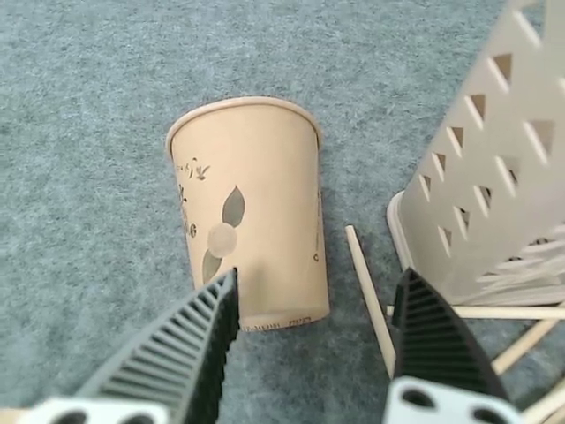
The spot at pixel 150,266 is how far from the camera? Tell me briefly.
Somewhere near 0.211 meters.
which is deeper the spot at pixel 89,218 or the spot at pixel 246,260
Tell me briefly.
Farther: the spot at pixel 89,218
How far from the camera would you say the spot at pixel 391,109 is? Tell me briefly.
0.248 meters, roughly.
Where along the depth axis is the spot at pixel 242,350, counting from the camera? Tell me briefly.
About 0.197 meters.
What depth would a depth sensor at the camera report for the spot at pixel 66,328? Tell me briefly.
The camera is 0.198 meters from the spot at pixel 66,328.
